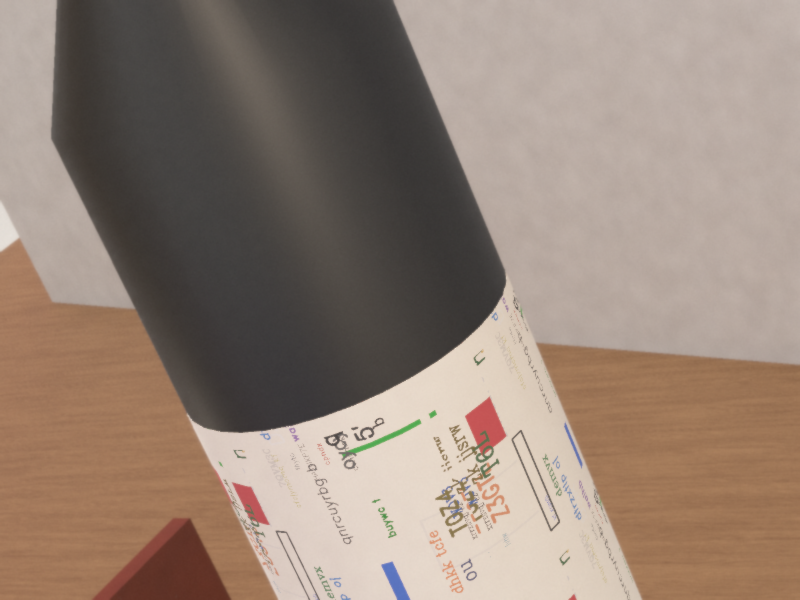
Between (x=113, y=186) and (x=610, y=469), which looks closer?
(x=113, y=186)

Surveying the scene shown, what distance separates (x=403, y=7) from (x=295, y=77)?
359.3 centimetres

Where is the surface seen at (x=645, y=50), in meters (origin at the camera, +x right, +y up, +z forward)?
(0.443, 0.450, 3.567)

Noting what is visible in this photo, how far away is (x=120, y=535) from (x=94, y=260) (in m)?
1.485

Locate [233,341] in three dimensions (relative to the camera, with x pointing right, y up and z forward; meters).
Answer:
(-0.038, -0.010, 0.457)

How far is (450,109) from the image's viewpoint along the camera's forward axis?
4058 mm

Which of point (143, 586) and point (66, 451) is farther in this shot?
point (66, 451)

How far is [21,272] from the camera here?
6.311m

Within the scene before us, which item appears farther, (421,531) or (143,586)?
(143,586)

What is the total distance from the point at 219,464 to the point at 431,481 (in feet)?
0.182

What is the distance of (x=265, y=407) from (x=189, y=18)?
93 mm

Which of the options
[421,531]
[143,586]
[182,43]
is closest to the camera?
[182,43]

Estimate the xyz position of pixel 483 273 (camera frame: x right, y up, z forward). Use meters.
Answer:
(0.020, 0.006, 0.476)

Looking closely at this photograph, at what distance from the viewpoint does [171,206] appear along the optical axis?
17.47 inches

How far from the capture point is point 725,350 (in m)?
3.856

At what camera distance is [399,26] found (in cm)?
46.5

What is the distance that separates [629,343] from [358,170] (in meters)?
3.644

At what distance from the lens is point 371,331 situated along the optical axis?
45.5 cm

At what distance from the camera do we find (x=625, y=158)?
3761 millimetres

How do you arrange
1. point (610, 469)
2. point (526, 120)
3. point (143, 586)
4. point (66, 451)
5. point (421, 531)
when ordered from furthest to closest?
1. point (66, 451)
2. point (526, 120)
3. point (610, 469)
4. point (143, 586)
5. point (421, 531)

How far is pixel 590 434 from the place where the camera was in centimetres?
380.6

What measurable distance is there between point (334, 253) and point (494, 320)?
0.050 m

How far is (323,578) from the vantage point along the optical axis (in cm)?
48.4
